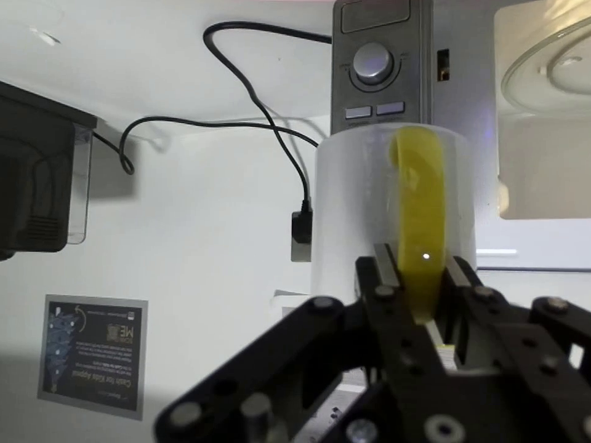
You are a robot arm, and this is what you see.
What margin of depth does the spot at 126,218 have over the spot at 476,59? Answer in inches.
About 23.2 inches.

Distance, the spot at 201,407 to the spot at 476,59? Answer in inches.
About 13.8 inches.

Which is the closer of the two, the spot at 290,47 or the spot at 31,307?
The spot at 290,47.

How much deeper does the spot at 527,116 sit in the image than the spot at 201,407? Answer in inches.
About 17.8 inches.

